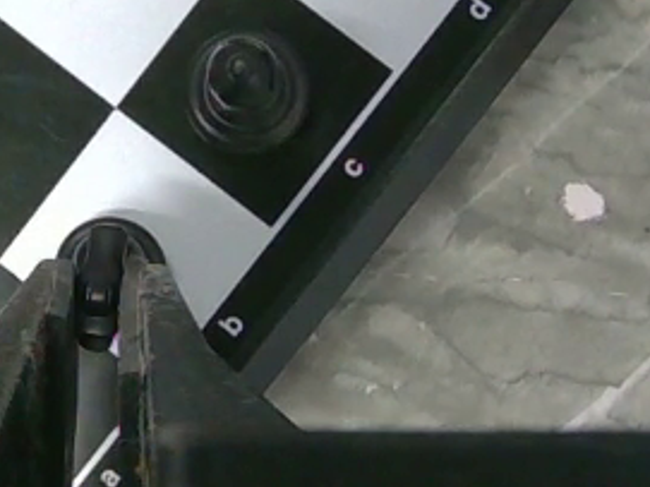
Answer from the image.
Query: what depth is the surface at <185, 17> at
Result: Around 16.5 centimetres.
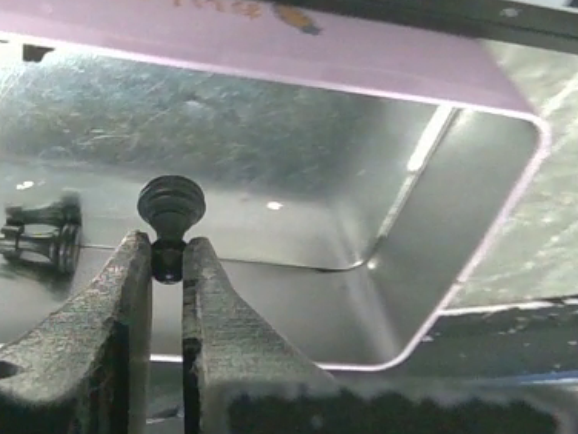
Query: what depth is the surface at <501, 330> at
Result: Around 33.7 centimetres.
